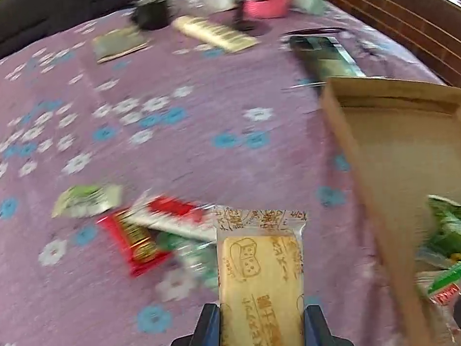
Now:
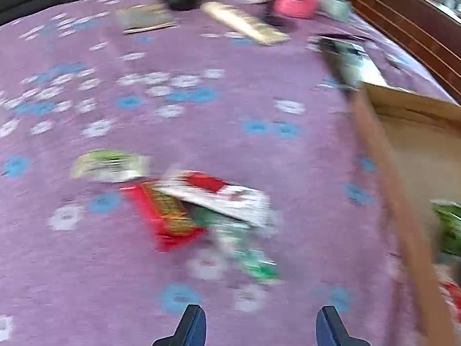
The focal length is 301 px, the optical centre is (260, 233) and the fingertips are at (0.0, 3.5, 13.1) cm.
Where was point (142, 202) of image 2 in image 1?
[115, 232]
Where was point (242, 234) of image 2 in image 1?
[205, 253]
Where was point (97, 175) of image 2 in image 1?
[75, 211]
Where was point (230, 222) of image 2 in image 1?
[193, 243]
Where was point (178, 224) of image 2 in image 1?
[147, 250]
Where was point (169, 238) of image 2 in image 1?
[140, 264]
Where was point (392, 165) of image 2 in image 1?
[357, 161]
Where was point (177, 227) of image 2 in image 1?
[146, 254]
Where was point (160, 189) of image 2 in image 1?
[128, 219]
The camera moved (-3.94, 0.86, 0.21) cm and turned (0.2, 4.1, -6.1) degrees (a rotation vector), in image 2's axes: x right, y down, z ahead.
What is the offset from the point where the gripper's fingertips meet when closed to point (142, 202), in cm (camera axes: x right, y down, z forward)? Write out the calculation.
In image 1: (115, 232)
Lens distortion: too large to triangulate
Depth ≈ 18.8 cm
Right of the camera ≈ -7.8 cm
Down from the camera ≈ -2.1 cm
Offset = (right, down, depth) − fingertips = (-7.8, -2.1, 18.8) − (0.0, 3.5, 13.1) = (-7.8, -5.6, 5.7) cm
If I closed now, would that point be between the fingertips? no
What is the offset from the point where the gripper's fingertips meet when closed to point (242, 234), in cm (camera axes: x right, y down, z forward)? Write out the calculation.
In image 1: (205, 253)
Lens distortion: small
Corrected for the turn = (205, 253) rotated by (-0.2, -4.1, 6.1) degrees = (181, 247)
Shift in x = 181 − 242 = -61 px
Pixels from centre = 181 − 260 = -79 px
Depth = (focal length × move right − pixels from centre × move ahead) / shift = (301 × (-3.94) − (-79) × 0.21) / (-61) = (-1185.94 − (-16.59)) / (-61) = -1169.35 / (-61) = 19.2 cm
Right of the camera = (x − centre x) × depth / focal length = (242 − 260) × 19.2 / 301 = -1.1 cm
Down from the camera = (y − centre y) × depth / focal length = (234 − 233) × 19.2 / 301 = 0.1 cm
Offset = (right, down, depth) − fingertips = (-1.1, 0.1, 19.2) − (0.0, 3.5, 13.1) = (-1.1, -3.4, 6.1) cm
If I closed now, would that point be between the fingertips? no
